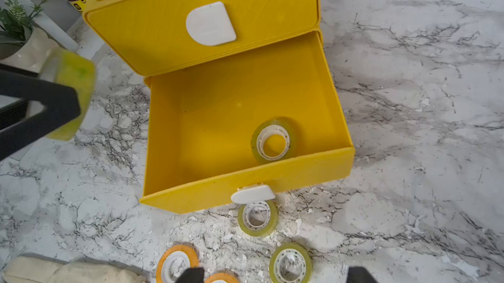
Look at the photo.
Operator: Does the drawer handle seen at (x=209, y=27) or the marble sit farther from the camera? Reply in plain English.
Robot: I think the marble.
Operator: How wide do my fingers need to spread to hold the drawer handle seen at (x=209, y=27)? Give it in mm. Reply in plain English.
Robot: About 37mm.
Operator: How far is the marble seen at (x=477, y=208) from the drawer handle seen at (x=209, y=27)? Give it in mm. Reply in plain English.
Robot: It's about 325mm.
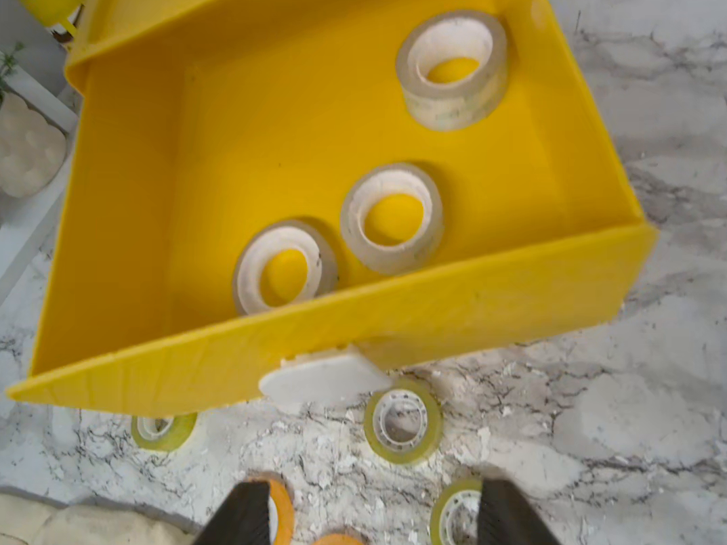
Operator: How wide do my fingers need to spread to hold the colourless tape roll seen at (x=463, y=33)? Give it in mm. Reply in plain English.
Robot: About 43mm.
